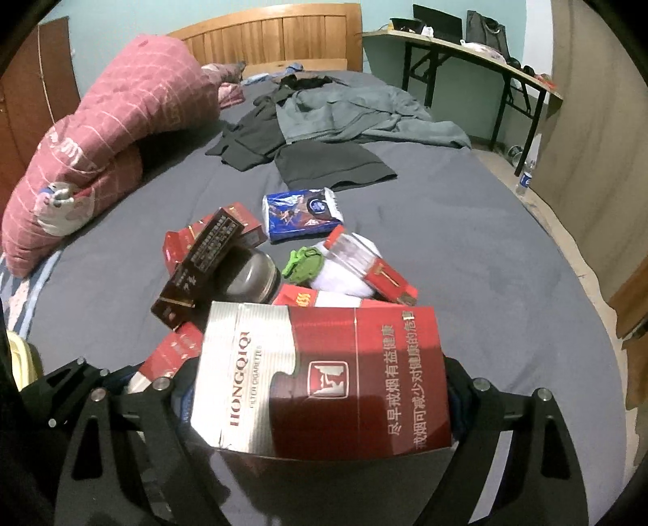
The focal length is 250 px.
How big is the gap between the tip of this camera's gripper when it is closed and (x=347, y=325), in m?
0.041

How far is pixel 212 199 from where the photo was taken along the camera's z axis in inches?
11.52

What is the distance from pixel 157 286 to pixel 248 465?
0.598 ft

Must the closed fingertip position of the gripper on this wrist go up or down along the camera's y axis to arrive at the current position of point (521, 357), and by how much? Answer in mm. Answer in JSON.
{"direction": "down", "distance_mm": 34}

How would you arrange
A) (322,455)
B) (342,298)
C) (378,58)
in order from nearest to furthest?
(322,455), (342,298), (378,58)

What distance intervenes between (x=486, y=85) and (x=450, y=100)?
0.327 metres

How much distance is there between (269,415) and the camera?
7.0 cm

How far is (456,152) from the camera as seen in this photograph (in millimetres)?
358

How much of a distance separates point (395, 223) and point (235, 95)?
2.418ft

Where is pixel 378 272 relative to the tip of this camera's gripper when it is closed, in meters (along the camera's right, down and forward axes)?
(0.039, -0.033, 0.043)

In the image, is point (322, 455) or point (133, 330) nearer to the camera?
point (322, 455)

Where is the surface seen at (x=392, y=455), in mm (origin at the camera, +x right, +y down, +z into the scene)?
(23, 60, 62)

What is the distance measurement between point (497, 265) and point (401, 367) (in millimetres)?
189

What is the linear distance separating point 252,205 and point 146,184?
26.1 cm

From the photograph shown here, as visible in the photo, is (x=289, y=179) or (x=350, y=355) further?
(x=289, y=179)

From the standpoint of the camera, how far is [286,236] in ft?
0.750

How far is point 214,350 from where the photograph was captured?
8.3 centimetres

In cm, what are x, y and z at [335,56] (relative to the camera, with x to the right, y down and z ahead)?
(8.6, -119.7, 102.6)

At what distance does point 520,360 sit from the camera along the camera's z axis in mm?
138

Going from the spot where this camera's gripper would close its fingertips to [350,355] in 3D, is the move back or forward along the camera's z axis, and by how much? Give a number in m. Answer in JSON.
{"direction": "back", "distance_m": 0.045}

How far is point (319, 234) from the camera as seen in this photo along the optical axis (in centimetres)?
23.4

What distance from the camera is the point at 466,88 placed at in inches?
44.28

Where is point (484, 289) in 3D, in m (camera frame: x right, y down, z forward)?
(0.143, 0.018, 0.183)

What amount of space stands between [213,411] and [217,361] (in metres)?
0.019

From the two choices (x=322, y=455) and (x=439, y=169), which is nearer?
(x=322, y=455)

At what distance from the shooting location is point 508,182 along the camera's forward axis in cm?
116.0

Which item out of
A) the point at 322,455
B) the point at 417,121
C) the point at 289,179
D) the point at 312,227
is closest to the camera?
the point at 322,455
